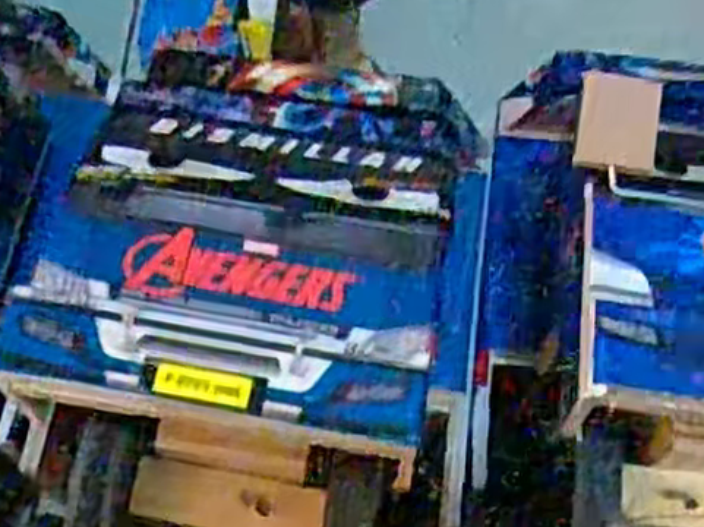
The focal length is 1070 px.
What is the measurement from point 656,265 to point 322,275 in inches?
3.18

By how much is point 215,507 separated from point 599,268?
4.60 inches

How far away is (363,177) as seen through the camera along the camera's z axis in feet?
0.910

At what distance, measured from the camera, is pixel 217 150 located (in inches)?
11.10

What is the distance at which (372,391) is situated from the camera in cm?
23.9

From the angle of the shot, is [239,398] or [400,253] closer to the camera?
[239,398]

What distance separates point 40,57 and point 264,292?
0.135 meters

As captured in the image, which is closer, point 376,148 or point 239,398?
point 239,398

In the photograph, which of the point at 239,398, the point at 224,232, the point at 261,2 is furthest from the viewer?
the point at 261,2

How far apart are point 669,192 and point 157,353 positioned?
133 mm

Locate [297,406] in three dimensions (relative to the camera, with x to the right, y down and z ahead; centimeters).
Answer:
(-1.2, 3.2, 23.7)

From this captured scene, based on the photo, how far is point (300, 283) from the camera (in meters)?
0.255

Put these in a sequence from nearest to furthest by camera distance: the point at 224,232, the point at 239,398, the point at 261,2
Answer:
the point at 239,398 → the point at 224,232 → the point at 261,2

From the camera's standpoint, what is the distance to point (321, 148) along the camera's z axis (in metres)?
0.285

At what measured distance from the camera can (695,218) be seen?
0.264m

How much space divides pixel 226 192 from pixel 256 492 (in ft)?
0.265

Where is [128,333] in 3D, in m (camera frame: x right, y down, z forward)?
(-0.051, 0.016, 0.242)

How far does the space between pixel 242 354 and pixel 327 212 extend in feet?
0.149

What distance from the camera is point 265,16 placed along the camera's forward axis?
0.498m

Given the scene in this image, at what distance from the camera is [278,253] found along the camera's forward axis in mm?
259

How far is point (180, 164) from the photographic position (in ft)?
0.904

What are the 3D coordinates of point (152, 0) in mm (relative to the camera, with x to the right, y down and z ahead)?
(-96, -127, 512)
